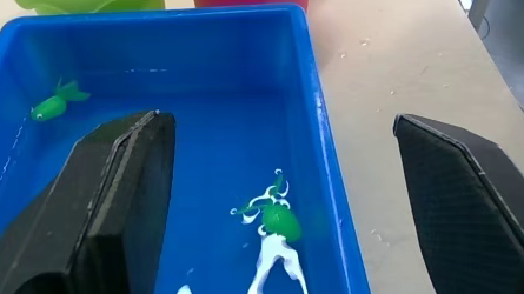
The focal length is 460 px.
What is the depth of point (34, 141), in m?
0.297
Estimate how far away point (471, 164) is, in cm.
7.0
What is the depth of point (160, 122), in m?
0.083
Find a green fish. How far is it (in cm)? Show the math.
Location: (53, 106)
Opposite edges: (31, 115), (77, 88)
Size in pixels = sqrt((77 - 31)**2 + (115 - 88)**2) = 53 px
Actual size ~ 3.7 cm
Distance = focal length * actual size / size in pixels = 460 * 3.7 / 53 = 32.1 cm
